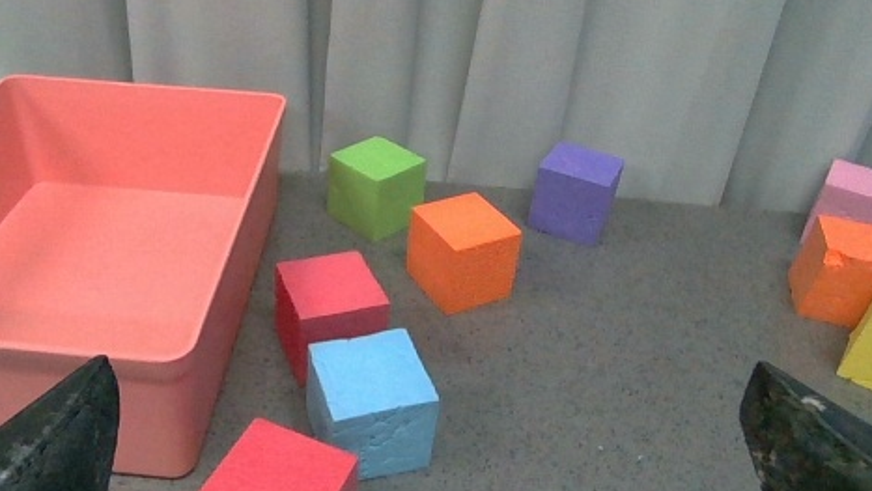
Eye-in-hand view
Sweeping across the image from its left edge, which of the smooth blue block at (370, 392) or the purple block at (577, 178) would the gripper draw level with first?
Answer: the smooth blue block
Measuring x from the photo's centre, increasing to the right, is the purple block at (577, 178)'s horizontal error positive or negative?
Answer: positive
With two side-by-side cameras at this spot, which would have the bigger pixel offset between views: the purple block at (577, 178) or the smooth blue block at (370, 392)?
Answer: the smooth blue block
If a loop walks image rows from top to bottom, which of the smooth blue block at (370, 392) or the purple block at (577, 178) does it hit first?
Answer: the purple block
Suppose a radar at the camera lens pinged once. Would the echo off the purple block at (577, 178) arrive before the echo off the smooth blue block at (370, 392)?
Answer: no
